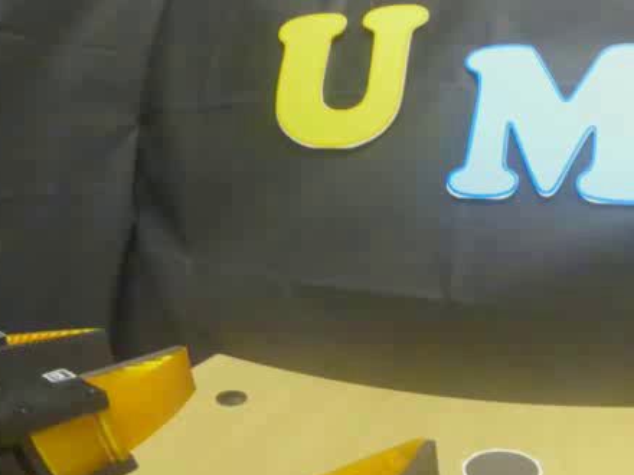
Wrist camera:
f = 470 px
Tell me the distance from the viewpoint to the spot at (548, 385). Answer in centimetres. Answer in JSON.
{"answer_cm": 66}
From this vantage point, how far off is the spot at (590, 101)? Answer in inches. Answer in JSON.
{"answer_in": 24}
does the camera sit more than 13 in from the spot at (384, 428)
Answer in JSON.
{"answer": true}
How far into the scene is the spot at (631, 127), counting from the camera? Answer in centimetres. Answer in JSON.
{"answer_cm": 57}
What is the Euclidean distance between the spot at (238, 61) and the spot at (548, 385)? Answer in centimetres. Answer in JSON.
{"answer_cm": 97}
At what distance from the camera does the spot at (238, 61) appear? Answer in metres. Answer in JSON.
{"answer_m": 0.98}
